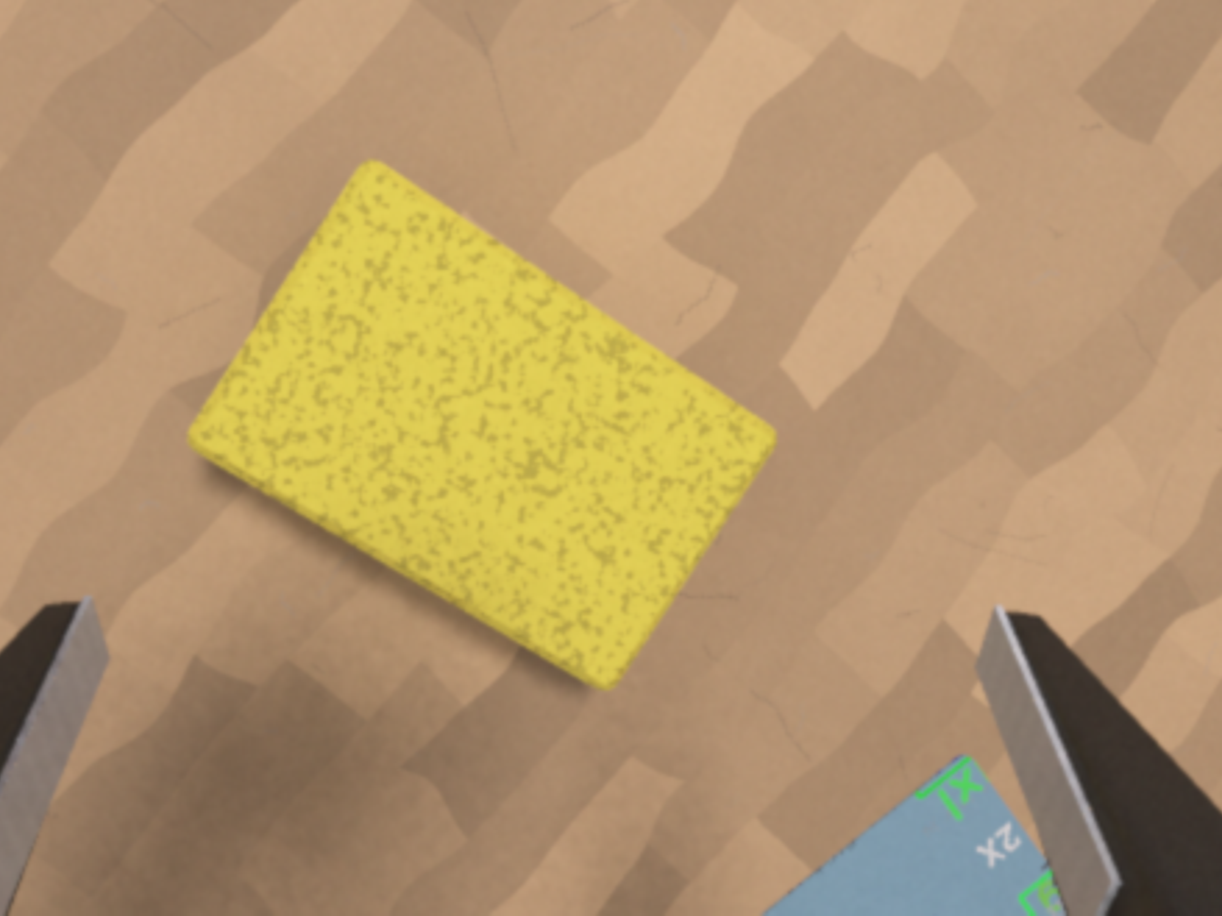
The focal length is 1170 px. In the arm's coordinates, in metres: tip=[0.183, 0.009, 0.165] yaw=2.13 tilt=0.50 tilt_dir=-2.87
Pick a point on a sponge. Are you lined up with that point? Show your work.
Sponge: pixel (482, 430)
Spot straight below the gripper: (452, 432)
Error right in the image: about 0.006 m
Error up in the image: about 0.001 m
Image right, in the arm's axes = (cos(yaw), sin(yaw)) = (cos(2.13), sin(2.13)) = (-0.531, 0.848)
Image up, in the arm's axes = (-sin(yaw), cos(yaw)) = (-0.848, -0.531)
Move = error right * image right + error up * image up = 0.006 * (-0.531, 0.848) + 0.001 * (-0.848, -0.531) = (-0.004, 0.005) m
Goal = tip + move = (0.183, 0.009) + (-0.004, 0.005) = (0.179, 0.014) m
Distance to move = sqrt((-0.004)^2 + 0.005^2) = 0.006 m
Lined up (within 0.02 m)? 0.006 < 0.02, so yes
